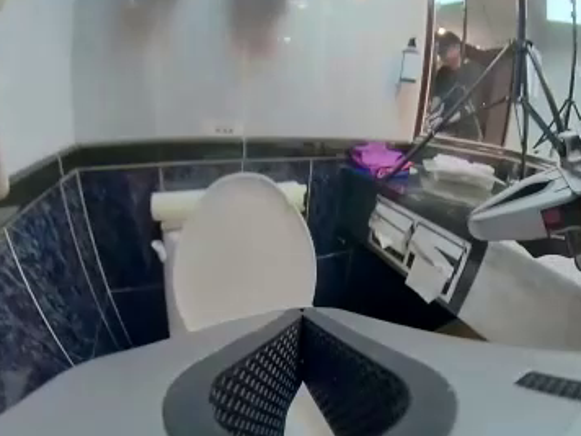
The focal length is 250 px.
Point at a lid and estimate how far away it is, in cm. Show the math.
Pixel: (243, 258)
Edge pixels: (173, 261), (309, 232)
Apparent span = sqrt((309 - 173)**2 + (261 - 232)**2) = 139 px
True span ~ 32.5 cm
Depth = focal length * true span / apparent span = 250 * 32.5 / 139 = 58.5 cm
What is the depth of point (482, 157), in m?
0.854
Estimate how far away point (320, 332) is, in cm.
9.1
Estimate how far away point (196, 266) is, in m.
0.515
